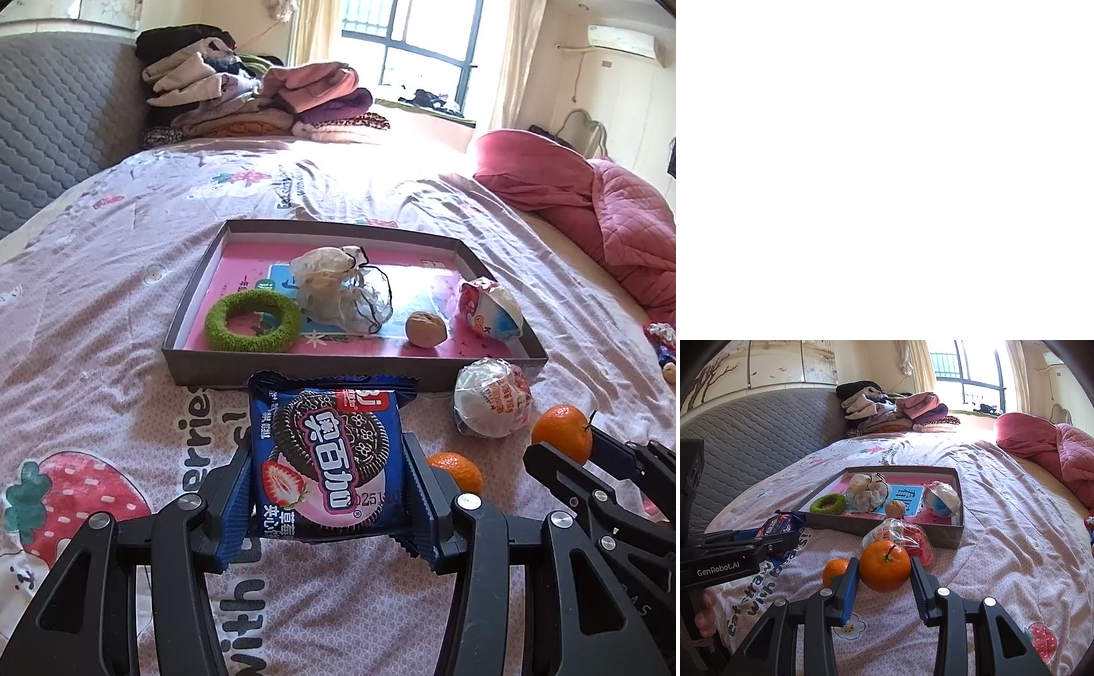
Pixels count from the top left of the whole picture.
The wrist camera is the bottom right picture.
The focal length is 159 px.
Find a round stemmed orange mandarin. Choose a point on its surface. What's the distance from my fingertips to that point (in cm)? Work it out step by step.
Where the fingertips would meet: at (886, 564), depth ≈ 12.9 cm
Round stemmed orange mandarin: at (884, 570), depth ≈ 9.9 cm
Ahead = object depth - fingertip depth = 9.9 - 12.9 = -3.0 cm
Right of the fingertips ≈ -0.2 cm
Down from the fingertips ≈ -0.4 cm
Straight-line distance = √(ahead² + right² + down²) = √((-3.0)² + (-0.2)² + (-0.4)²) = 3.0 cm
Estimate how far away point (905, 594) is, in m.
0.151
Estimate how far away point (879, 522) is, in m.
0.210
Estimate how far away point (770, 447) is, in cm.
64.8
